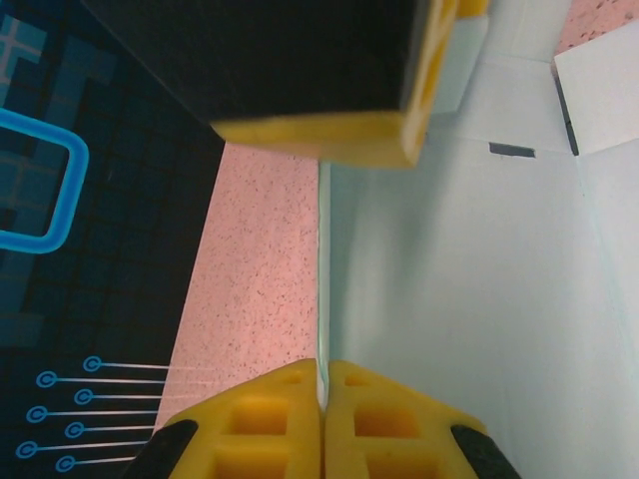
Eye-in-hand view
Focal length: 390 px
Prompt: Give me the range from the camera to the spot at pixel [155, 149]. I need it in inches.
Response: about 17.9 inches

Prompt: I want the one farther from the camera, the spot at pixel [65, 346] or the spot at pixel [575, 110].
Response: the spot at pixel [65, 346]

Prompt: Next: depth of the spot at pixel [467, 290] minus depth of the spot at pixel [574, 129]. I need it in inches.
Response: about -1.0 inches

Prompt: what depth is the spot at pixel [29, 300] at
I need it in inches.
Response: about 15.6 inches

